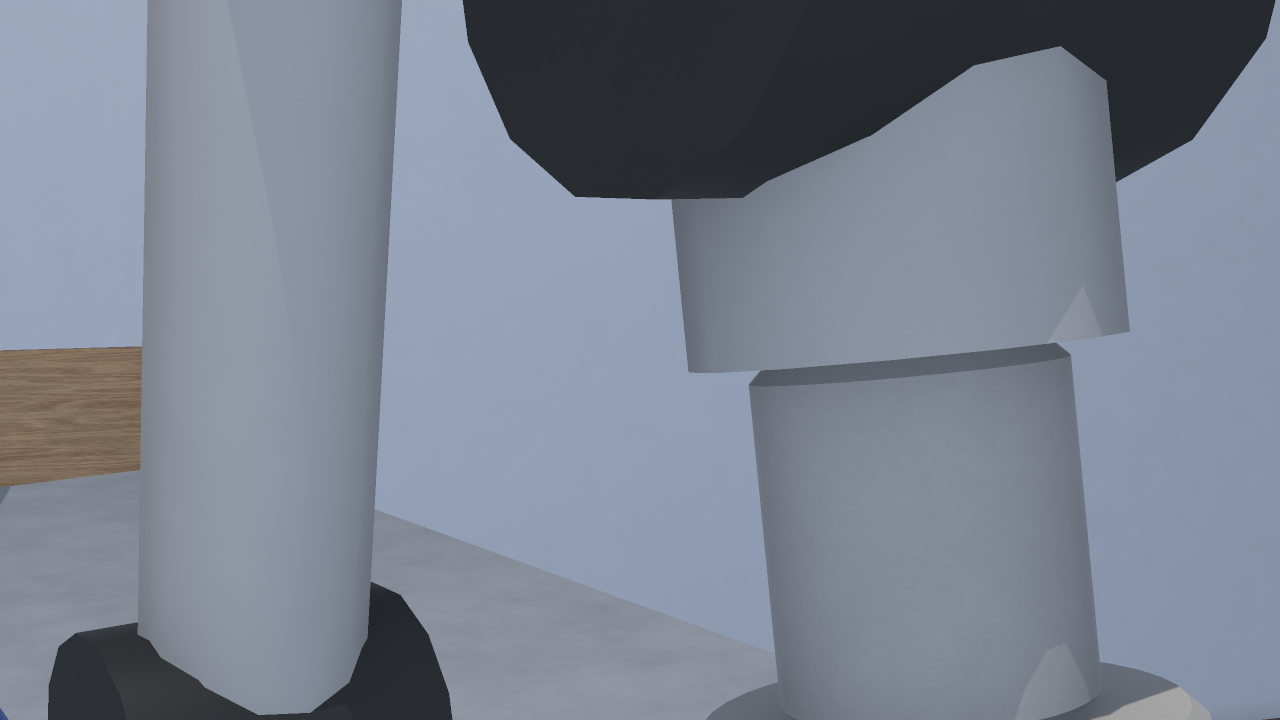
**Estimate the camera's range to the point at (281, 326). (Unit: centimeters)**
44 centimetres

**Distance between the point at (90, 437) and the point at (943, 82) please
(Unit: centimeters)**
195 centimetres

**Tell me: the point at (55, 405) or the point at (181, 422), which is nearer the camera?**
the point at (181, 422)

